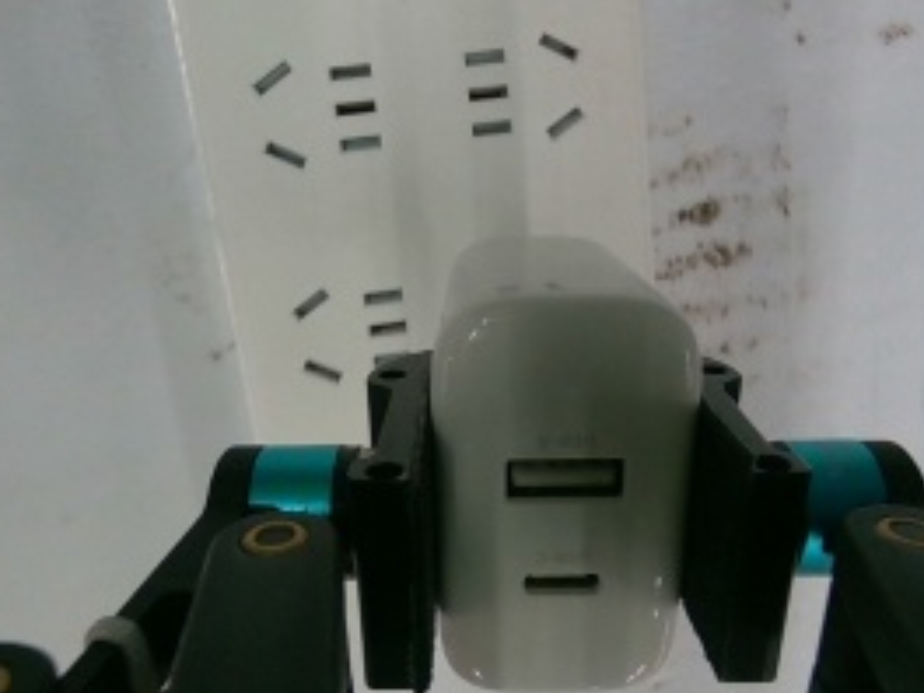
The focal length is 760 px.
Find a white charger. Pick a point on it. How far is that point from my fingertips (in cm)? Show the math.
Where the fingertips would meet: at (531, 460), depth ≈ 11.2 cm
White charger: at (568, 369), depth ≈ 8.8 cm
Forward = object depth − fingertip depth = 8.8 − 11.2 = -2.4 cm
Right of the fingertips ≈ 0.2 cm
Down from the fingertips ≈ -1.2 cm
Straight-line distance = √(forward² + right² + down²) = √((-2.4)² + 0.2² + (-1.2)²) = 2.7 cm
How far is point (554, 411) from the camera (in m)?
0.089
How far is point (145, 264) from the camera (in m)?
0.174
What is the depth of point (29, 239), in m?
0.170
